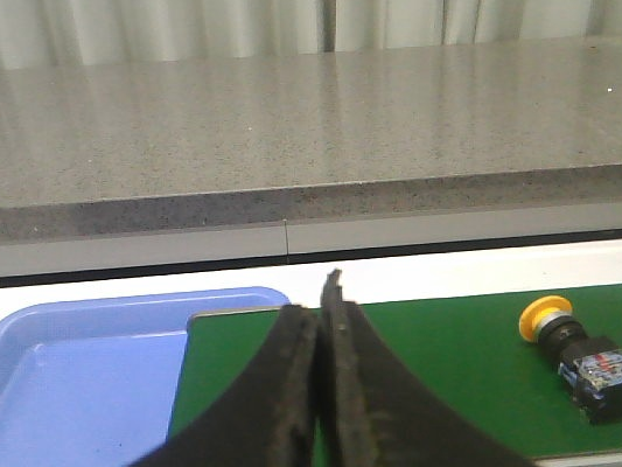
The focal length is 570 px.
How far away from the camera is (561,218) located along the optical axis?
24.60 inches

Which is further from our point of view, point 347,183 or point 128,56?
point 128,56

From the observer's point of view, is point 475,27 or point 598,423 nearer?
point 598,423

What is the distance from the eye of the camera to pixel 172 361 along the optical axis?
1.647 ft

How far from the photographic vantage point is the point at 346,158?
2.127 feet

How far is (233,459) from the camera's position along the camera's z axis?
0.219 feet

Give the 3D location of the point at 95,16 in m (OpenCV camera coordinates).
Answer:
(-0.414, -0.416, 1.094)

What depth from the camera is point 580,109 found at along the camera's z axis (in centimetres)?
74.1

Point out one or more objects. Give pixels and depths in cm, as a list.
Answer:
- blue tray [49, 385]: 48.6 cm

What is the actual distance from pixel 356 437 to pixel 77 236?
58.1 centimetres

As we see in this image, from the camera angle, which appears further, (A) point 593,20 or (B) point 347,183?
(A) point 593,20

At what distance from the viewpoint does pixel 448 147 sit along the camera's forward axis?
25.86 inches

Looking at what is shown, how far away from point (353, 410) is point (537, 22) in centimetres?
127.2

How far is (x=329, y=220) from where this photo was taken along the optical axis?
0.610 meters

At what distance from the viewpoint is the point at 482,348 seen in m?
0.397

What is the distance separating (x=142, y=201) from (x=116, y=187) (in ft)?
0.149

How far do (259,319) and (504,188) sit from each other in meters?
0.308

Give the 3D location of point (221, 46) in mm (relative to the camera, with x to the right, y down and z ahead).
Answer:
(-182, -380, 1150)
